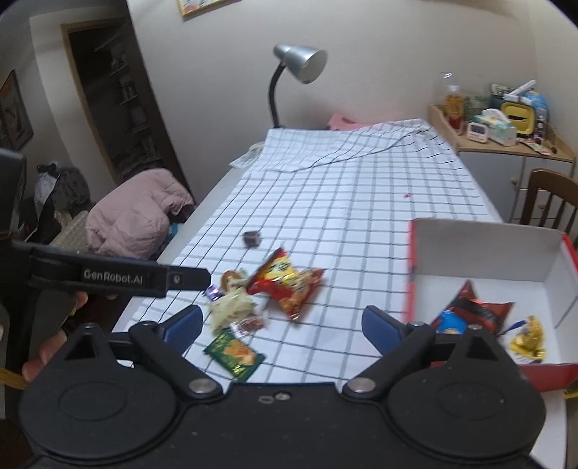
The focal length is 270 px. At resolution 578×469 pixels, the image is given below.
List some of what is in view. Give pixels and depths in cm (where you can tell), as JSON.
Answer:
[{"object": "pink jacket", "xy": [133, 213], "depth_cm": 101.2}, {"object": "green packet", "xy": [235, 354], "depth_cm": 35.4}, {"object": "blue packet", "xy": [450, 323], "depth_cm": 28.2}, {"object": "pale wrapper", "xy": [231, 307], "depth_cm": 39.9}, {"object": "red chip bag", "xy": [289, 283], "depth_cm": 37.9}, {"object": "yellow packet", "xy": [529, 339]}]

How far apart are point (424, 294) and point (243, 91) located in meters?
1.087

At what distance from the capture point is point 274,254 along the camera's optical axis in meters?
0.422

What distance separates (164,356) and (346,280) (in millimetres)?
391

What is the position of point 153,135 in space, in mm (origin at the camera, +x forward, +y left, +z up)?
(2576, 1459, 1248)

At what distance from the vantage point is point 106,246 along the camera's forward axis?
3.178 feet

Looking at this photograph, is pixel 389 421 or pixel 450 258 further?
pixel 450 258

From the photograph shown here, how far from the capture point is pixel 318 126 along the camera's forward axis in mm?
1092

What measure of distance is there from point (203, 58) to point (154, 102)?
5.689ft

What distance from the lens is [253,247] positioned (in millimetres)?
556

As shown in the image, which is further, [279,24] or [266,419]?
[279,24]

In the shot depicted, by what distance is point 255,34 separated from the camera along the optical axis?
2.809 ft

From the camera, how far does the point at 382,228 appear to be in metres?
0.513

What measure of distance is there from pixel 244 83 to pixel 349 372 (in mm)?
1150

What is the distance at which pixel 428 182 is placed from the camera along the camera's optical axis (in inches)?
23.84

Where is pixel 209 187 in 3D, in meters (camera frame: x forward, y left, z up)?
(1.414, 0.408, 0.326)

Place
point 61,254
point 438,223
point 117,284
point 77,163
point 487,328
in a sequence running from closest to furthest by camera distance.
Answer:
point 61,254 < point 117,284 < point 487,328 < point 438,223 < point 77,163

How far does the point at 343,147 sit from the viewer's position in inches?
34.05
